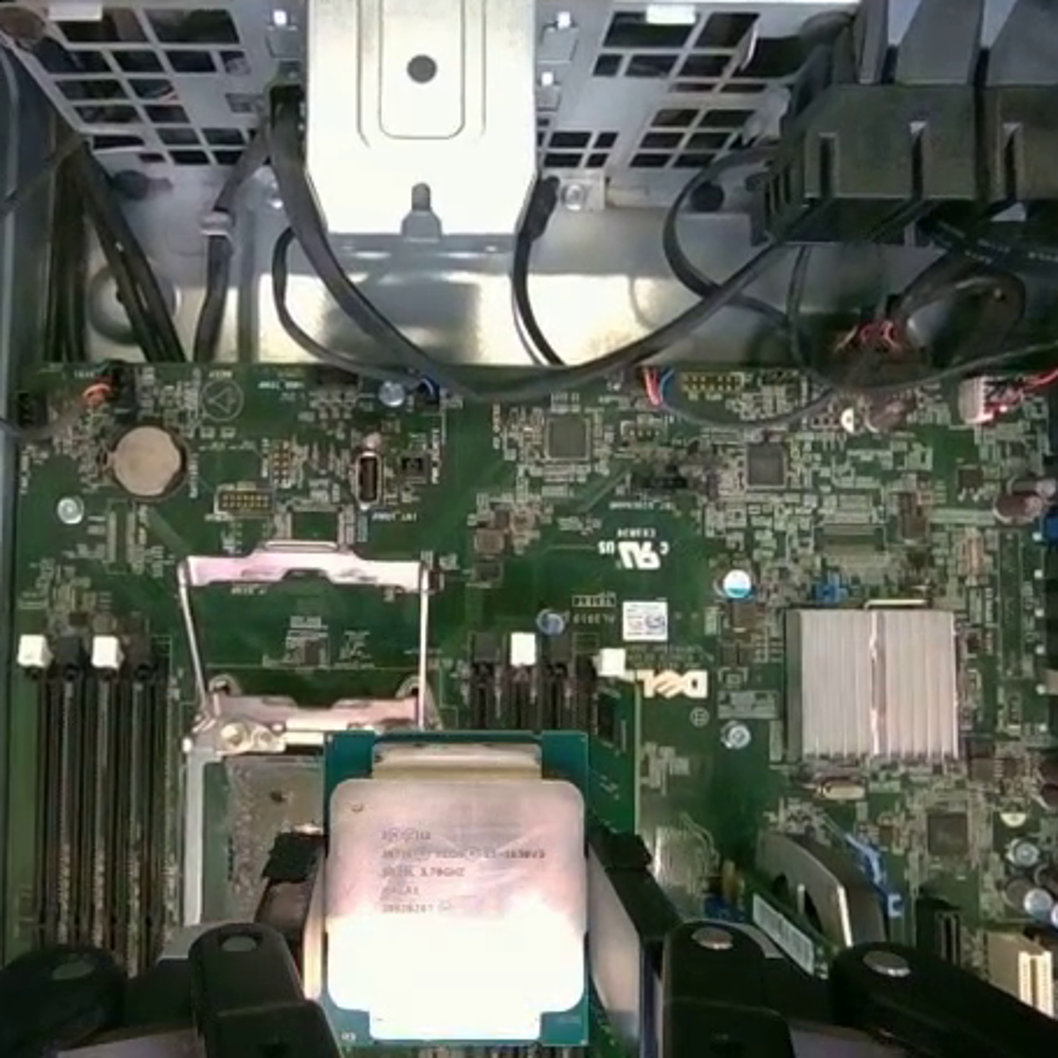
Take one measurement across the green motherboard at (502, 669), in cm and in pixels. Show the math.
Actual size ≈ 28.1 cm
Opposite edges: (52, 664), (1038, 675)
Size in the image = √((1038 - 52)² + (675 - 664)²) = 986 px
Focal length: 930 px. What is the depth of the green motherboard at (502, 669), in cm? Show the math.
Depth = focal length · actual size / size in the image = 930 · 28.1 / 986 = 26.5 cm
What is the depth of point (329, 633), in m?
0.268
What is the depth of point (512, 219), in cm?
19.2
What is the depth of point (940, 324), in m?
0.273
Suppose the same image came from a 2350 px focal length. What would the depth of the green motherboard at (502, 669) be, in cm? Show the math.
Depth = focal length · actual size / size in the image = 2350 · 28.1 / 986 = 67.0 cm
